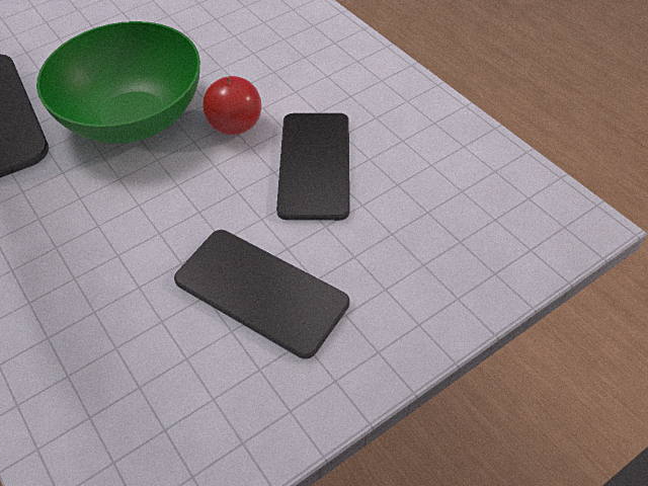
In this image, the depth of the phone at <263, 293> is roughly 61.9 centimetres.
Measured from the camera, the closer of the spot at pixel <149, 223> and the spot at pixel <519, 433> is the spot at pixel <149, 223>.
From the viewpoint of this photo, the bowl at <120, 81> is 80.3 centimetres away.
The spot at pixel <3, 145> lies at roughly 73.7 centimetres from the camera.
Looking through the camera, the spot at pixel <625, 187> is about 191.5 centimetres away.
The spot at pixel <376, 70> appears at a camera distance of 82.4 centimetres.
